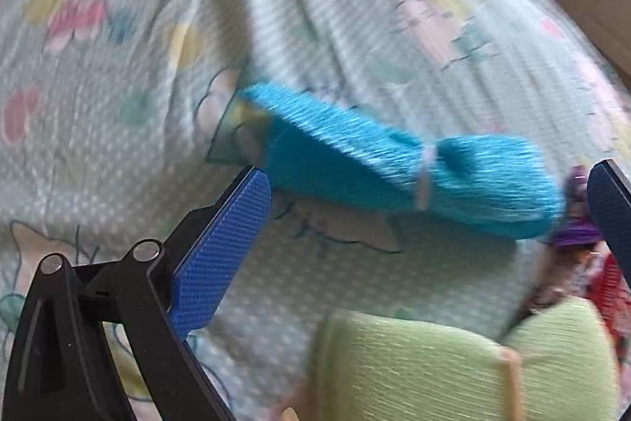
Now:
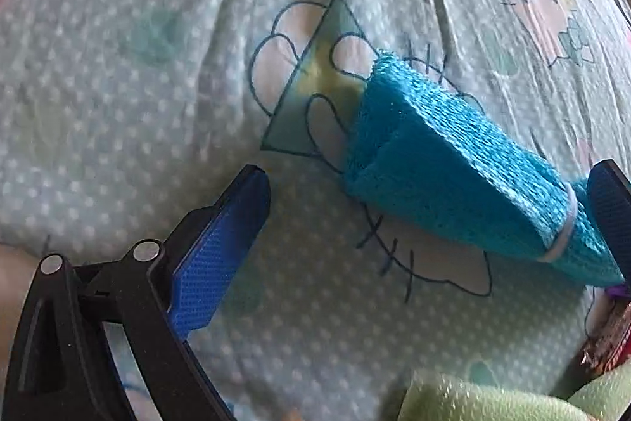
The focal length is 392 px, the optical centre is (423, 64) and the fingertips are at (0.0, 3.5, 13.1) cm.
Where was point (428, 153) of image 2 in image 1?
[306, 147]
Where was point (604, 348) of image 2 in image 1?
[549, 296]
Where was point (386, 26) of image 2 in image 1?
[289, 71]
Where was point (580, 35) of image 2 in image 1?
[479, 36]
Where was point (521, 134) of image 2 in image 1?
[418, 125]
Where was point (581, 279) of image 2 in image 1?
[499, 231]
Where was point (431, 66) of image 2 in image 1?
[329, 91]
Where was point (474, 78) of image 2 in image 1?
[368, 92]
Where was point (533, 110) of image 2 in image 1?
[430, 106]
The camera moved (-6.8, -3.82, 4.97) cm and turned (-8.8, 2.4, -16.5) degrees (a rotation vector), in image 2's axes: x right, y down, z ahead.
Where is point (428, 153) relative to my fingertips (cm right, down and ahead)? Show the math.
Match in image 1: (306, 147)
Lens distortion: too large to triangulate
Depth ≈ 11.2 cm
Right of the camera = (x - centre x) × depth / focal length = (428 - 423) × 11.2 / 392 = 0.1 cm
Down from the camera = (y - centre y) × depth / focal length = (153 - 64) × 11.2 / 392 = 2.5 cm
Offset = (right, down, depth) - fingertips = (0.1, 2.5, 11.2) - (0.0, 3.5, 13.1) = (0.1, -1.0, -1.9) cm
Between the fingers? maybe
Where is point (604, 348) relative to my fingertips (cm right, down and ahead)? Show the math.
Match in image 1: (549, 296)
Lens distortion: too large to triangulate
Depth ≈ 14.8 cm
Right of the camera ≈ 9.5 cm
Down from the camera ≈ 14.8 cm
Offset = (right, down, depth) - fingertips = (9.5, 14.8, 14.8) - (0.0, 3.5, 13.1) = (9.5, 11.3, 1.7) cm
Between the fingers? no
